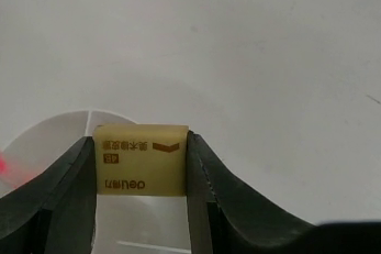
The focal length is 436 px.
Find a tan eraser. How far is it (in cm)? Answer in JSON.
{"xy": [140, 166], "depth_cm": 14.1}
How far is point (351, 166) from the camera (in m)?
0.293
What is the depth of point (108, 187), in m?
0.143
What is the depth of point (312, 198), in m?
0.294
